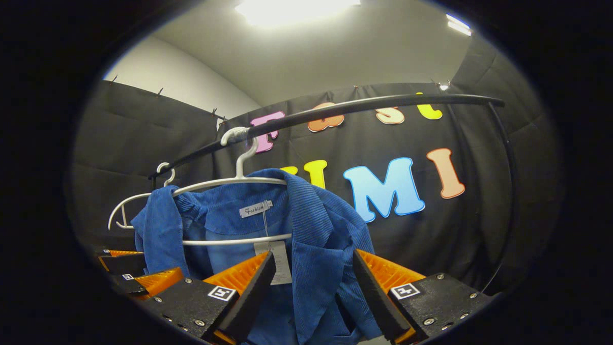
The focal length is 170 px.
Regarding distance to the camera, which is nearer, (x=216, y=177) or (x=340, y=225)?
(x=340, y=225)

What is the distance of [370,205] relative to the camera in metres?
0.679

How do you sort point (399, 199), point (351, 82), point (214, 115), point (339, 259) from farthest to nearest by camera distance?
point (351, 82) > point (214, 115) > point (399, 199) > point (339, 259)

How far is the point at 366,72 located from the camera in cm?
188.8

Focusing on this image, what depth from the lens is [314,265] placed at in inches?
7.49

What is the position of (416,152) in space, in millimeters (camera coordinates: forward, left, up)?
(697, -562, 124)

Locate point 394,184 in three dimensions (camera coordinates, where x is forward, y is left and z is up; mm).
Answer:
(676, -407, -63)

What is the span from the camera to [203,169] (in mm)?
993

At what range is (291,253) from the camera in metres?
0.223

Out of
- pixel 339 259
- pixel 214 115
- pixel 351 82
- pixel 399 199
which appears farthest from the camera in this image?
pixel 351 82

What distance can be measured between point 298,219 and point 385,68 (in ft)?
8.692

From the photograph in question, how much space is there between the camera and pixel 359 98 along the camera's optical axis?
0.965 metres

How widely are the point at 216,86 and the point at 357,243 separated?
2.595 metres

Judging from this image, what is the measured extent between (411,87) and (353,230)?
1253 mm

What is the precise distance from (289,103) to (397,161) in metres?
0.905

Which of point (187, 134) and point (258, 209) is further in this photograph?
point (187, 134)

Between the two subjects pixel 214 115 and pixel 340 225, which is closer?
pixel 340 225

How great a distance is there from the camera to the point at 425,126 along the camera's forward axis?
728 millimetres

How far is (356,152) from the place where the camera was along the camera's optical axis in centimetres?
81.2

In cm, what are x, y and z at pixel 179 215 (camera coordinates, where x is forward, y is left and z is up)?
(16.4, 17.4, -6.3)

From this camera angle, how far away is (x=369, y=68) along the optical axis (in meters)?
1.801

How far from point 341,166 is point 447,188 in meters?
0.579

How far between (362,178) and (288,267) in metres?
0.621
